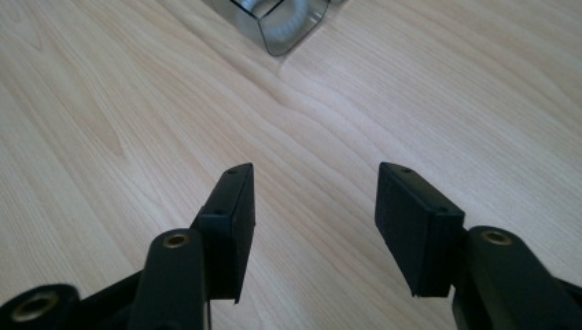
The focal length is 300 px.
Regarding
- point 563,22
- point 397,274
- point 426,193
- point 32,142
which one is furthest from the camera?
point 32,142

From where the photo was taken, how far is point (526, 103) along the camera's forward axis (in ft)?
0.61

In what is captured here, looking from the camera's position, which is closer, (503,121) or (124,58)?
(503,121)

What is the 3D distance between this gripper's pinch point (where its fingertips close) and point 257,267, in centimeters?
9.1

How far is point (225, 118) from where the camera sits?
0.699 ft

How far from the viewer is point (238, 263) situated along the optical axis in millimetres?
72

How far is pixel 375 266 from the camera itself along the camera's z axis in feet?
0.56

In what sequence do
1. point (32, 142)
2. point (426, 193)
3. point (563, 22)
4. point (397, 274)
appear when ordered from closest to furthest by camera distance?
point (426, 193) → point (397, 274) → point (563, 22) → point (32, 142)

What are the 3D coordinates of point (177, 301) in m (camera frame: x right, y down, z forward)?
(-0.019, 0.023, 0.049)

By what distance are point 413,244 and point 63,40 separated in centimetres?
32.3

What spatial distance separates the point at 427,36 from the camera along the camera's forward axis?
0.21 m

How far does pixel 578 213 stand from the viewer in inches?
6.44

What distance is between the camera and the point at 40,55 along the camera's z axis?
26.0 cm

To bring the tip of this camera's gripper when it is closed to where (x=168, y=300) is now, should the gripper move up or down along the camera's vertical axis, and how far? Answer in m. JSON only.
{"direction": "down", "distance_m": 0.016}

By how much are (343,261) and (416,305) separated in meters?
0.04

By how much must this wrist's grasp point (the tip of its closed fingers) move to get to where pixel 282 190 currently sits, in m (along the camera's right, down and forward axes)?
(-0.014, 0.010, 0.079)

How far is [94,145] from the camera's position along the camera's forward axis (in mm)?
223

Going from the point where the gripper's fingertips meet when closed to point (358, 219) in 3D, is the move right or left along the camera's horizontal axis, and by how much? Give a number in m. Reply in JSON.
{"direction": "right", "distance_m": 0.032}

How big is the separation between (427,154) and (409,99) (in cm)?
4.0

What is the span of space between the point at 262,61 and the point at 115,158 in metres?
0.13

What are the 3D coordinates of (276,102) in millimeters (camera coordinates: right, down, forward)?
(-10, -44, 211)

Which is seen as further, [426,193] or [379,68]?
[379,68]

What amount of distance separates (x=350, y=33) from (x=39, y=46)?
271 millimetres

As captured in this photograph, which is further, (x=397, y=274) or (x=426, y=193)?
(x=397, y=274)

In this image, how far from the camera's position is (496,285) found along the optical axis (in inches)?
2.07

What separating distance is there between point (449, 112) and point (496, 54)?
5.4 centimetres

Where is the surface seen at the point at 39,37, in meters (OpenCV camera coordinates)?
(-0.226, -0.114, 0.267)
